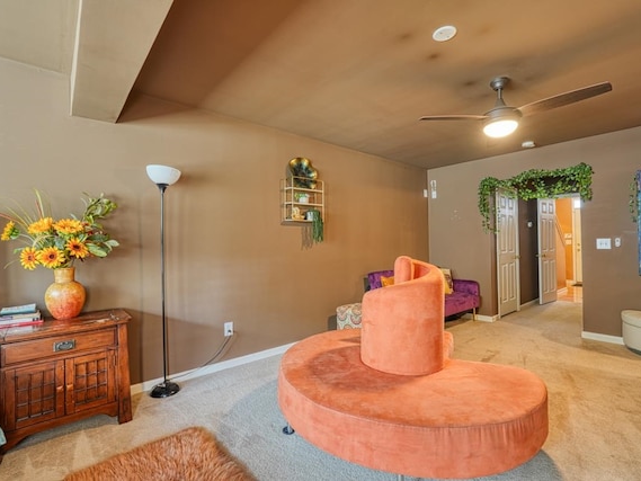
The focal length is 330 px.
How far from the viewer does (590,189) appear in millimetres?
3981

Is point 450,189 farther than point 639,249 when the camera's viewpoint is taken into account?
Yes

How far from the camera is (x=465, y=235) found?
5186 mm

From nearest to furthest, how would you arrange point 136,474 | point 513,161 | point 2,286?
point 136,474 < point 2,286 < point 513,161

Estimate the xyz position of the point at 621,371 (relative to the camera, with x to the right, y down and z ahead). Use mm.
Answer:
(2794, 1213, 2998)

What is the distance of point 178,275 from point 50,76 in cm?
177

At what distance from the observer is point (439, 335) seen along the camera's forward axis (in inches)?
60.9

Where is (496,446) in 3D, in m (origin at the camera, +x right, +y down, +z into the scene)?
(0.60, 0.71, 1.11)

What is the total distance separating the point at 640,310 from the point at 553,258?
10.0 ft

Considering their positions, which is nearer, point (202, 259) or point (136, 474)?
point (136, 474)

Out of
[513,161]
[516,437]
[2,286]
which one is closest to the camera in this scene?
[516,437]

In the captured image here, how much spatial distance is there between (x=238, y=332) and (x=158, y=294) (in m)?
0.88

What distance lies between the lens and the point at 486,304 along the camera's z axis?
4.94 meters

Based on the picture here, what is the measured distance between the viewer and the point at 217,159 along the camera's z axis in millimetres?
3207

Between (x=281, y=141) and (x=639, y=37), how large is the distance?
2.96m

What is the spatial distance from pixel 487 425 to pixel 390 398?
35cm

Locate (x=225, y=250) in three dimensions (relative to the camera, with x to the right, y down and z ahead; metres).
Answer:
(-0.94, 0.10, 3.25)

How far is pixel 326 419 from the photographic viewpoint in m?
1.26

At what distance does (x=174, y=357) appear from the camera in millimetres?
2930

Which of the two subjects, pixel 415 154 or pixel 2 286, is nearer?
pixel 2 286

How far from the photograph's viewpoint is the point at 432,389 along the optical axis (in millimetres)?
1376

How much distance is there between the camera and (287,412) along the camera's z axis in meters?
1.45

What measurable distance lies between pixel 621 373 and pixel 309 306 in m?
3.06
